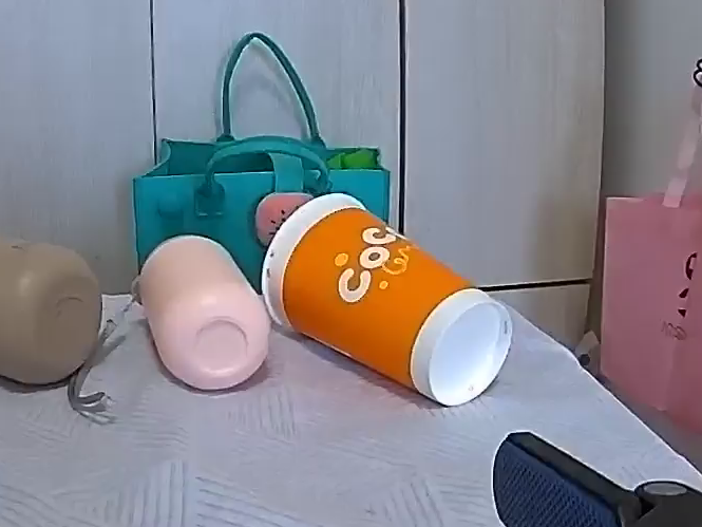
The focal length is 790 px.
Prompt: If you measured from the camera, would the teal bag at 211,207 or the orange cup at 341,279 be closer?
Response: Closer: the orange cup

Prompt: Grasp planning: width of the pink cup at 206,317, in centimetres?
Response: The pink cup at 206,317: about 5.7 cm.

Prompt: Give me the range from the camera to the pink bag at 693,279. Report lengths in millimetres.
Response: Somewhere near 823 mm.

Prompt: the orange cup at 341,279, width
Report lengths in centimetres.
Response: My estimate is 6.8 cm.

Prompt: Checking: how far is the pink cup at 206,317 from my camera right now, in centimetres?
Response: Somewhere near 38.6 cm.

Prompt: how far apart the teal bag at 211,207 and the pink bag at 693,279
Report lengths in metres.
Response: Just about 0.580 m.

